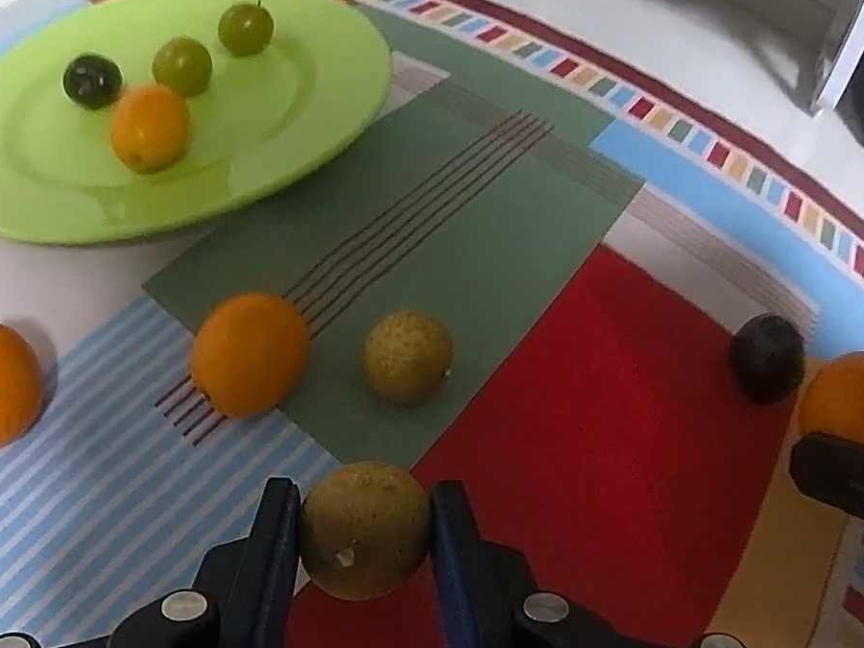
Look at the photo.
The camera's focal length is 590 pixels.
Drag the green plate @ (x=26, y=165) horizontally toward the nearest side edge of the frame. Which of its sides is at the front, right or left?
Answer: left
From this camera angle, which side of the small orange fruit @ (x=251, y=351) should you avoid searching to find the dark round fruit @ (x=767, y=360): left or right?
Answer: left
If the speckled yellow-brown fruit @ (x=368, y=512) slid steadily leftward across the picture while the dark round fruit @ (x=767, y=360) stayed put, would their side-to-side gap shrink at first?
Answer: no
